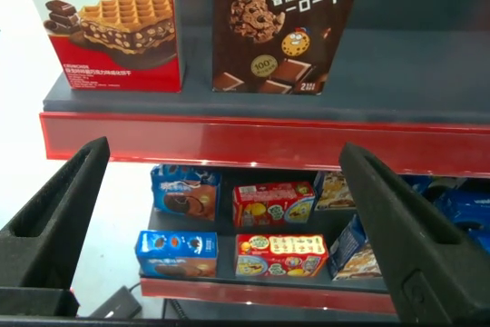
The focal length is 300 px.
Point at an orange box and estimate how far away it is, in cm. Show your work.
Location: (271, 254)
Edge pixels: (236, 255), (328, 255)
Span in the image = 328 − 236 = 92 px
Real span ≈ 15.3 cm
Depth = focal length × real span ÷ span in the image = 300 × 15.3 ÷ 92 = 49.9 cm
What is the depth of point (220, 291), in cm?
55.5
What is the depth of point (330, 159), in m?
0.249
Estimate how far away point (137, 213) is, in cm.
124.8
